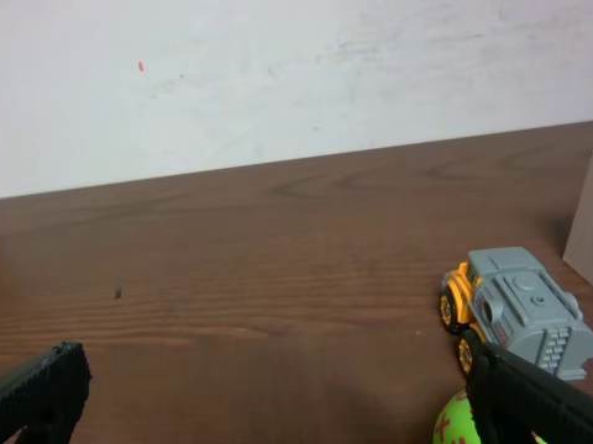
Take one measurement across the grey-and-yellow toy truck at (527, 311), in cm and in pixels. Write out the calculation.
Physical span ≈ 9.5 cm
Endpoints: (439, 306), (582, 315)
Span in pixels = √((582 − 439)² + (315 − 306)²) = 143 px
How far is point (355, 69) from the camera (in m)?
0.533
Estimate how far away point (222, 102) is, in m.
0.559
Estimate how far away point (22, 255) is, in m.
0.487
